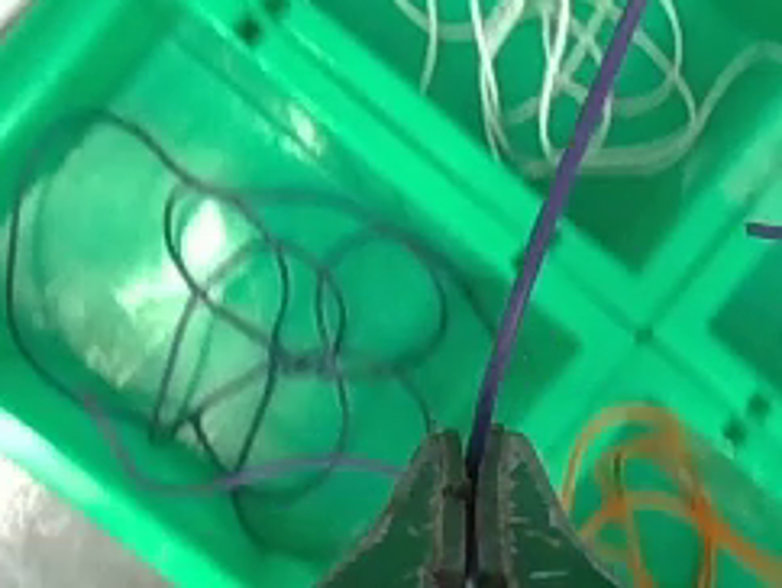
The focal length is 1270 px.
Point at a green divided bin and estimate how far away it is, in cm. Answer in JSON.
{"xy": [153, 295], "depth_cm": 37.7}
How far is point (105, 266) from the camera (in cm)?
37.5
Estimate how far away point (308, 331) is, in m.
0.383
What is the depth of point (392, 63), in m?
0.391
